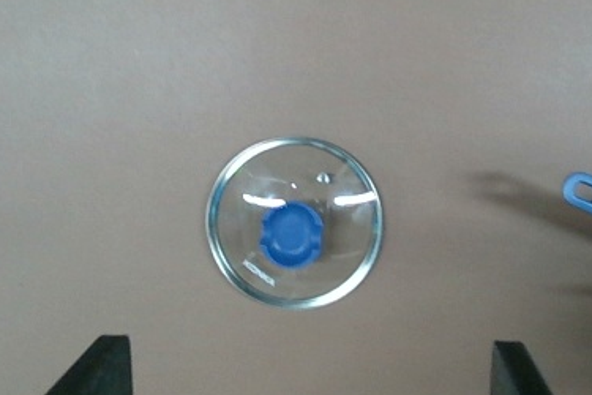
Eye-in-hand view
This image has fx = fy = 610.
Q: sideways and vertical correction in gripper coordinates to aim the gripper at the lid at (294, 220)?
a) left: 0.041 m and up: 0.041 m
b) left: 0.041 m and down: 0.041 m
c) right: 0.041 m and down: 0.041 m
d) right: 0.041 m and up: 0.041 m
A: b)
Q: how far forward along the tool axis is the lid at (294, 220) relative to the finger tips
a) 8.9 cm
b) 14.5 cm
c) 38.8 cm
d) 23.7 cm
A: c)
